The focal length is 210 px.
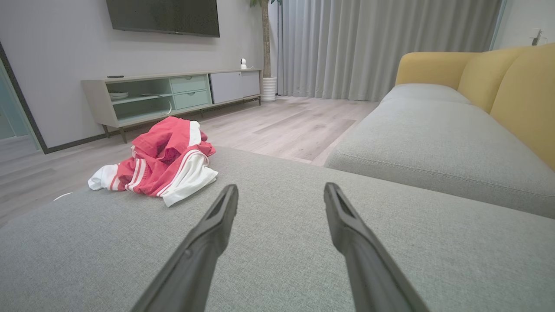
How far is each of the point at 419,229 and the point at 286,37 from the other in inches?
165.90

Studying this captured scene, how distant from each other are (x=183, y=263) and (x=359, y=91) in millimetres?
3862

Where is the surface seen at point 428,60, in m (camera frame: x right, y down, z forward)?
(1.574, -1.183, 2.178)

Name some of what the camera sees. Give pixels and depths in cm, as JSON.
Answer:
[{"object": "low TV cabinet", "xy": [174, 93], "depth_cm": 202.6}]

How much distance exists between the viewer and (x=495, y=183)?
0.447m

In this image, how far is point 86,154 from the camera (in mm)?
1579

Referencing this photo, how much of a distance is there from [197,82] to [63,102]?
1.104 m

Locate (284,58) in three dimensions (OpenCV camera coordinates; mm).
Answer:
(127, -2090, 3868)

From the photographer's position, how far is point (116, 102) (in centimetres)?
163.3

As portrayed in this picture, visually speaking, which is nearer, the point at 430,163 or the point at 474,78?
the point at 430,163

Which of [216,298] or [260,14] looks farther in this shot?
[260,14]

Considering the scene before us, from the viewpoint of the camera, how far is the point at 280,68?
3.979m

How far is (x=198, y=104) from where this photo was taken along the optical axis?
7.505ft

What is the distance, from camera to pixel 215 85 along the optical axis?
2.391 m

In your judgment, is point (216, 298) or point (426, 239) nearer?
point (216, 298)

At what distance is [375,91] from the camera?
330.6 centimetres

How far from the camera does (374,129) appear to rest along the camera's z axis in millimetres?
717

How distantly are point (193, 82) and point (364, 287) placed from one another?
2.478 metres
